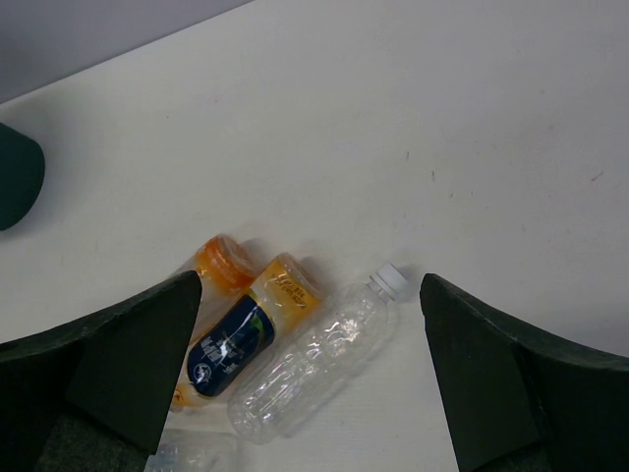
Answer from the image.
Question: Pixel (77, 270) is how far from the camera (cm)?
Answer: Approximately 52.7 cm

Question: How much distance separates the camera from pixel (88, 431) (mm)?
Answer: Approximately 82 mm

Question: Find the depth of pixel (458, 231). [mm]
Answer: Approximately 374 mm

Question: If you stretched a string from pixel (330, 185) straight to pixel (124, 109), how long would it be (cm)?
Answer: Approximately 35.9 cm

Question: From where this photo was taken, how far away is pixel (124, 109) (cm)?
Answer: Approximately 56.9 cm

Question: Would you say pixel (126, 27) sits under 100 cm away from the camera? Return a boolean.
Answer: True

